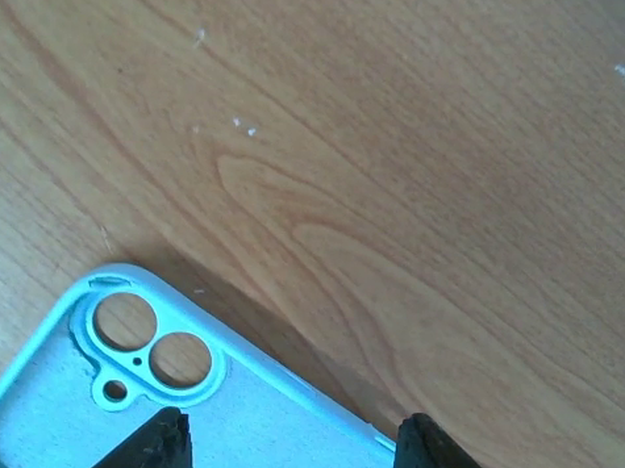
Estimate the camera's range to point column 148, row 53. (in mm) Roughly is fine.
123
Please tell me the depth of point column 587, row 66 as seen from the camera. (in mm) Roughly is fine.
141
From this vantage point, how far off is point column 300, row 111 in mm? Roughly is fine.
131
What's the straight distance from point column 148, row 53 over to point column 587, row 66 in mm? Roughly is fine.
114
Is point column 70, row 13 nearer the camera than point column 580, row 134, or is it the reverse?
point column 70, row 13
